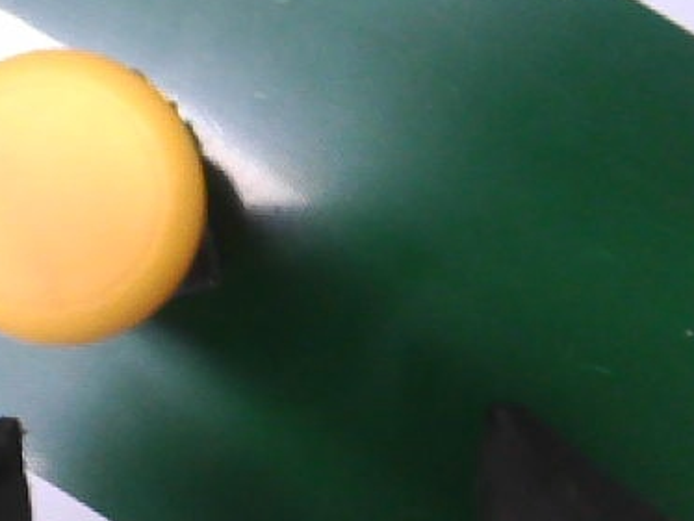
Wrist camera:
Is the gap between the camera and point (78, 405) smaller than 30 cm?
yep
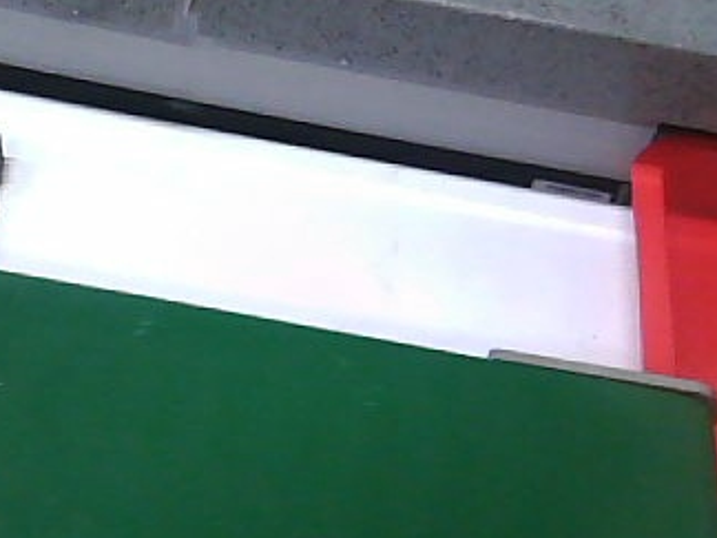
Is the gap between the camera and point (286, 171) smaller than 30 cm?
nope
